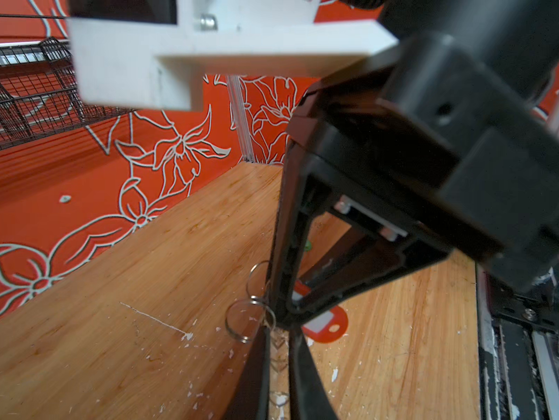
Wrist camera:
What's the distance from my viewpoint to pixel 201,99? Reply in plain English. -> Roughly 8.3 centimeters from the viewpoint.
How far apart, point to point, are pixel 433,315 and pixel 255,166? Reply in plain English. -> Just about 68.0 centimeters.
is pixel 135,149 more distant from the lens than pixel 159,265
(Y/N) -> Y
